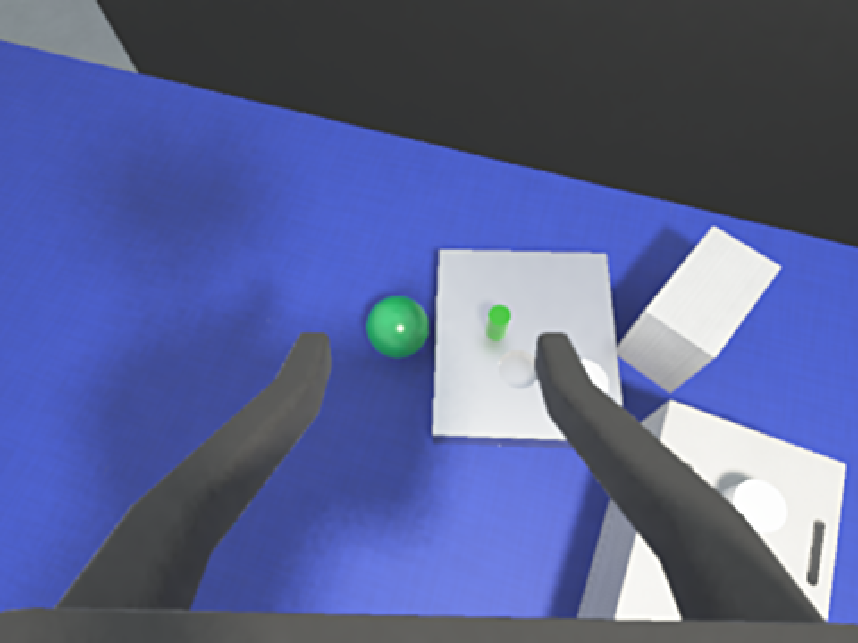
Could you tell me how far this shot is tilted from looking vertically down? about 24 deg
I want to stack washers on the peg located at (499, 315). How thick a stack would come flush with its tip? about 24mm
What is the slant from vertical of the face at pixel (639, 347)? about 0 deg
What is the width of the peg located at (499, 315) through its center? about 14mm
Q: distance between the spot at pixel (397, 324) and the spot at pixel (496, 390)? about 72mm
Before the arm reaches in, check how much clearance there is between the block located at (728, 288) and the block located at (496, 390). about 5mm
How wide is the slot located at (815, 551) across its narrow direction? about 5mm
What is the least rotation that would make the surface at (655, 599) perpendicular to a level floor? about 90 deg
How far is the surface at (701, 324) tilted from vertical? about 90 deg
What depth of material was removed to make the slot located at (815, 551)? about 8mm
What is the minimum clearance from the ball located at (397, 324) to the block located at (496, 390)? about 5mm
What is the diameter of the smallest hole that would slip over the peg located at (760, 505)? about 22mm
